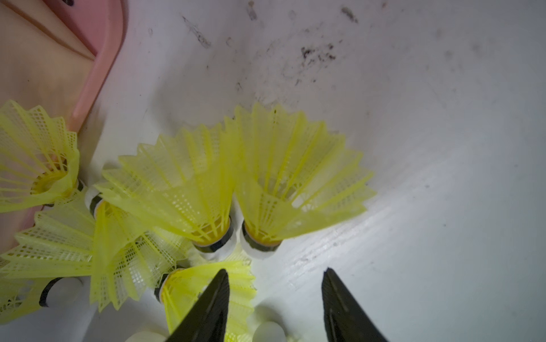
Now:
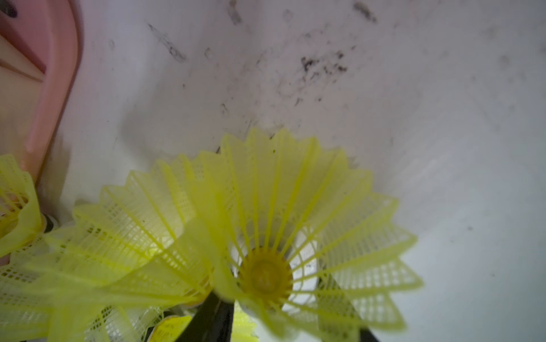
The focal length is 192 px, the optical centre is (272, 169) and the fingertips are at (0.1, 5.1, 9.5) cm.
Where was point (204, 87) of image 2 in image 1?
[224, 68]
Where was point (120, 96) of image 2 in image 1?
[153, 74]
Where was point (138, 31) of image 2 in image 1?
[173, 21]
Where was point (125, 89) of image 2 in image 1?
[158, 68]
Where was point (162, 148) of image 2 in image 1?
[185, 119]
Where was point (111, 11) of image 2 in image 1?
[153, 5]
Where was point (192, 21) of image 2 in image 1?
[217, 16]
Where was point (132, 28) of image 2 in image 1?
[169, 19]
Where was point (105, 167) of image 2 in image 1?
[134, 135]
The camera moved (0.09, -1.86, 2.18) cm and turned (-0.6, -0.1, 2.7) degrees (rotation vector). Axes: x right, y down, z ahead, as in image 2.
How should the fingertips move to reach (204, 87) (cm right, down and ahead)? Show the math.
Same point in image 1: (224, 68)
Lens distortion: small, but non-square pixels can throw off triangulation
Depth ≈ 8.7 cm
Right of the camera ≈ -3.0 cm
Down from the camera ≈ -3.5 cm
From the fingertips = (right, down, depth) - fingertips = (-3.0, -3.5, 8.7) - (0.1, 5.1, 9.5) = (-3.1, -8.6, -0.8) cm
Between the fingers? no
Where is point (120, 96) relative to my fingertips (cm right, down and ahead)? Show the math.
Same point in image 1: (153, 74)
Lens distortion: small
Corrected for the turn = (153, 74) rotated by (0.6, 0.1, -2.7) degrees = (148, 77)
Shift in x = 148 - 120 = 28 px
Pixels from centre = 148 - 272 = -124 px
Depth = (focal length × move right - pixels from centre × move ahead) / shift = (192 × 0.09 - (-124) × 2.18) / 28 = (17.28 - (-270.32)) / 28 = 287.6 / 28 = 10.3 cm
Right of the camera ≈ -8.2 cm
Down from the camera ≈ -3.6 cm
From the fingertips = (right, down, depth) - fingertips = (-8.2, -3.6, 10.3) - (0.1, 5.1, 9.5) = (-8.3, -8.7, 0.8) cm
Between the fingers? no
